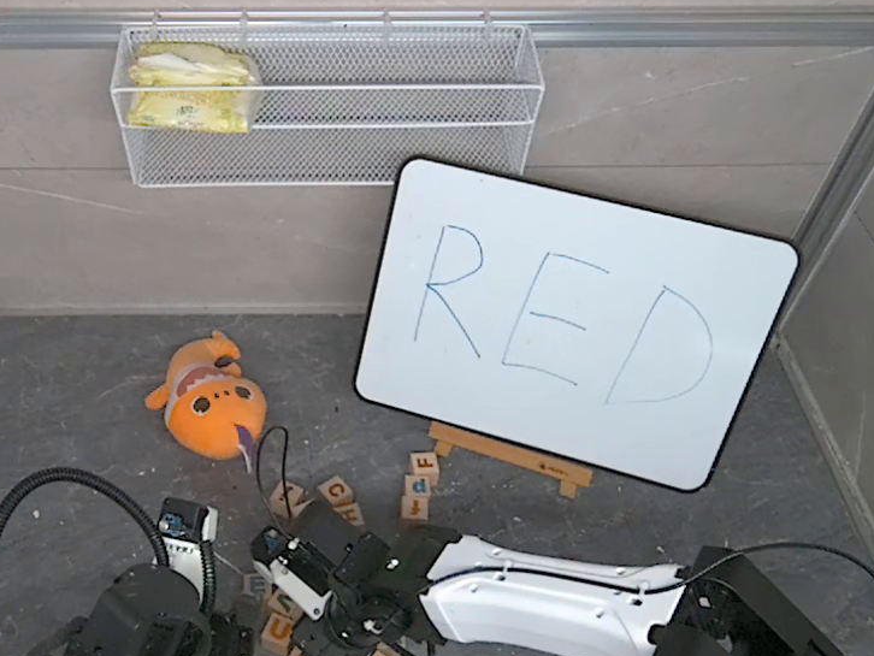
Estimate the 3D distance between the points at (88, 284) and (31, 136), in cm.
24.2
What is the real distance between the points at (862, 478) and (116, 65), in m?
1.02
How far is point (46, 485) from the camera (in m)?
0.61
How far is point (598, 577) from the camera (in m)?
0.56
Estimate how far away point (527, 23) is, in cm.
92.3
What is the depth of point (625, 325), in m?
0.94
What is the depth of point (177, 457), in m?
1.06
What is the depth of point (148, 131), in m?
0.89
